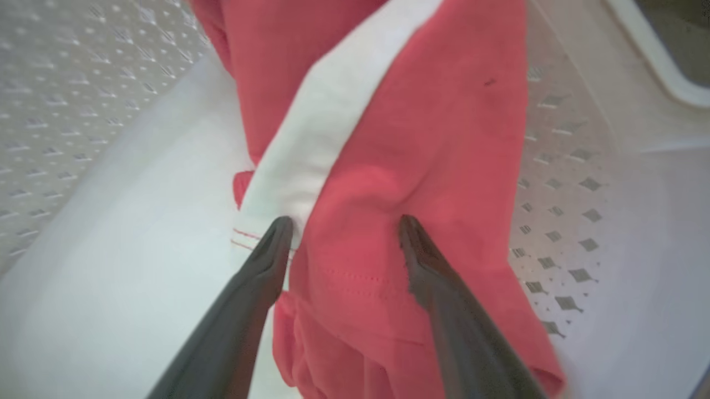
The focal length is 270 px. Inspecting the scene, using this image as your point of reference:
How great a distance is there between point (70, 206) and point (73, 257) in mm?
28

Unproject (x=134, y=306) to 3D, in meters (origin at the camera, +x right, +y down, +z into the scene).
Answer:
(-0.118, 0.063, 0.143)

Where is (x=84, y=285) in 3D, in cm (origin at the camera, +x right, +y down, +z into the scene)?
(-14.0, 5.0, 13.6)

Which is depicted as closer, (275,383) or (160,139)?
(160,139)

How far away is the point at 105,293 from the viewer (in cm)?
13.9

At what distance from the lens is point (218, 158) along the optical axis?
0.474 feet

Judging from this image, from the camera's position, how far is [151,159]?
0.453 feet

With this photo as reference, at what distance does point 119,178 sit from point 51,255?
0.170ft

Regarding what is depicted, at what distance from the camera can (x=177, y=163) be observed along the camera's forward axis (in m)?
0.14

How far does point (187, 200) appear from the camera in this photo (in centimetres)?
14.4

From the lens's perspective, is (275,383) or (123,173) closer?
(123,173)

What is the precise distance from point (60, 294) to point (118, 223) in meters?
0.05

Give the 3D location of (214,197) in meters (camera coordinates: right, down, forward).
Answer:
(-0.074, 0.004, 0.146)

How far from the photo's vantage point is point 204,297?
0.493 ft

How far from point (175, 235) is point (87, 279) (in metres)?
0.05

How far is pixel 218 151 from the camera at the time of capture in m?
0.14

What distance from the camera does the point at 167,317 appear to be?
147 mm

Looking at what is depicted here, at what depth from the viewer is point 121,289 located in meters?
0.14

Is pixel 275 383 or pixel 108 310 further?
pixel 275 383

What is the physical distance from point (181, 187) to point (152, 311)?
0.07m
